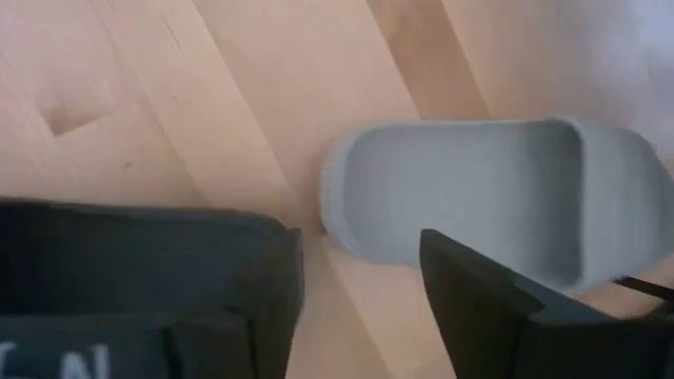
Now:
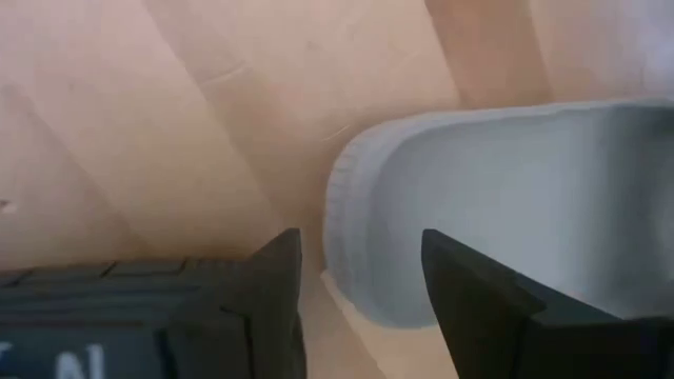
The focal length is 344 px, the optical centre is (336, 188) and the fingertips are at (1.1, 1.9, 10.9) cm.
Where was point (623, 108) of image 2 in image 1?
[533, 125]
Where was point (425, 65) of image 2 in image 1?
[389, 89]
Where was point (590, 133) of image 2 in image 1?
[508, 142]
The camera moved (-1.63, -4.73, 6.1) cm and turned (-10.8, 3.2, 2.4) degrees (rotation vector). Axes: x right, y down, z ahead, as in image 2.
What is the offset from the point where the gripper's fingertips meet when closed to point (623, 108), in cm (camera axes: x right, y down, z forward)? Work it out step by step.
Same point in image 1: (533, 125)
Lens distortion: small
Without the rotation = (533, 125) rotated by (10.8, -3.2, -2.4) degrees = (514, 50)
Disparity in x = 514 - 623 = -109 px
Pixels from centre = 514 - 336 = 178 px
Depth = (focal length * move right - pixels from centre * move ahead) / disparity = (344 * (-1.63) - 178 * 6.1) / (-109) = (-560.72 - 1085.8) / (-109) = -1646.52 / (-109) = 15.1 cm
Right of the camera: about 12.8 cm
Down from the camera: about -3.6 cm
Offset = (right, down, depth) - fingertips = (12.8, -3.6, 15.1) - (1.1, 1.9, 10.9) = (11.7, -5.5, 4.2) cm
Would closing now pinch that exact spot? no
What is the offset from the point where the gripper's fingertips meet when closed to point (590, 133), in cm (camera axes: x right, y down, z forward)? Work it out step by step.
Same point in image 1: (508, 142)
Lens distortion: small
Without the rotation = (508, 142) rotated by (10.8, -3.2, -2.4) degrees = (488, 69)
Disparity in x = 488 - 590 = -102 px
Pixels from centre = 488 - 336 = 152 px
Depth = (focal length * move right - pixels from centre * move ahead) / disparity = (344 * (-1.63) - 152 * 6.1) / (-102) = (-560.72 - 927.2) / (-102) = -1487.92 / (-102) = 14.6 cm
Right of the camera = (x - centre x) * depth / focal length = (590 - 336) * 14.6 / 344 = 10.8 cm
Down from the camera = (y - centre y) * depth / focal length = (133 - 188) * 14.6 / 344 = -2.3 cm
Offset = (right, down, depth) - fingertips = (10.8, -2.3, 14.6) - (1.1, 1.9, 10.9) = (9.7, -4.2, 3.7) cm
Would closing now pinch that exact spot? no
